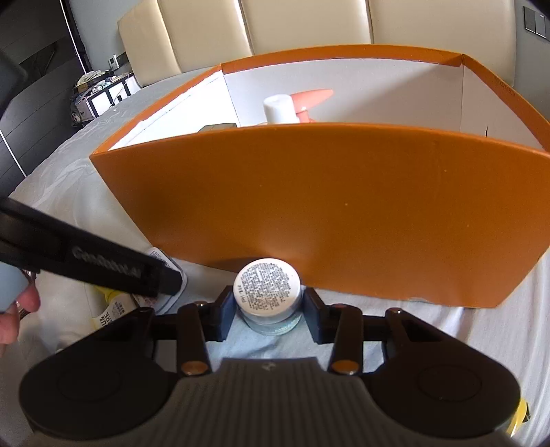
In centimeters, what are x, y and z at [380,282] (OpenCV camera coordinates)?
(6.3, 3.0, 14.0)

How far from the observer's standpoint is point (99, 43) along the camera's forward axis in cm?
118.8

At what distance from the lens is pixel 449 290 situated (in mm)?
123

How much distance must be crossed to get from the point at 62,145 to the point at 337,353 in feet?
4.70

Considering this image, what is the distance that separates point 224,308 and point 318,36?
869 mm

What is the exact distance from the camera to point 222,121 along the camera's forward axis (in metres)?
0.29

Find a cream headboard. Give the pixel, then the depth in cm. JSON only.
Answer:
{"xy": [309, 31], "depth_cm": 64.4}

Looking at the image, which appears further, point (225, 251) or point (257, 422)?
point (225, 251)

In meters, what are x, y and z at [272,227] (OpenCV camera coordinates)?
(0.000, -0.002, 0.134)

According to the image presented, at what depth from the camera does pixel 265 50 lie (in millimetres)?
776

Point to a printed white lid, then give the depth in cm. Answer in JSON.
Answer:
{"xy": [266, 285], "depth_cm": 12.1}

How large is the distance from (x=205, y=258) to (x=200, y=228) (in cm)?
4.1

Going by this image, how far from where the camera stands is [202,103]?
25.3 cm

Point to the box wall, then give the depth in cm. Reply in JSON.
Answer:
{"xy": [343, 206], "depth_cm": 10.5}

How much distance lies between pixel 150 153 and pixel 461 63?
0.949ft

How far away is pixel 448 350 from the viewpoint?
0.05 metres

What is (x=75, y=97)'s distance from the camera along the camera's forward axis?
1.24 meters

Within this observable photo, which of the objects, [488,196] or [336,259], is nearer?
[488,196]

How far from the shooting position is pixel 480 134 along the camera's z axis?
163 millimetres

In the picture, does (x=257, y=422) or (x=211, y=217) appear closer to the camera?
(x=257, y=422)
